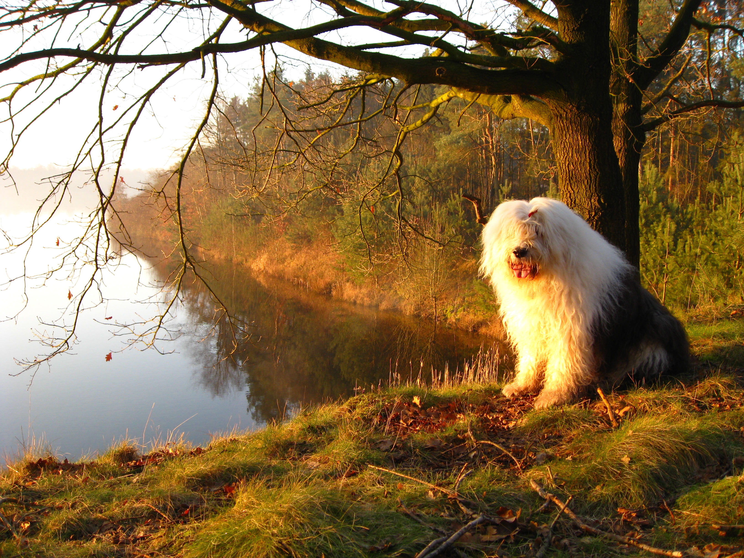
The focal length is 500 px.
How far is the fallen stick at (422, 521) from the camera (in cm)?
242.6
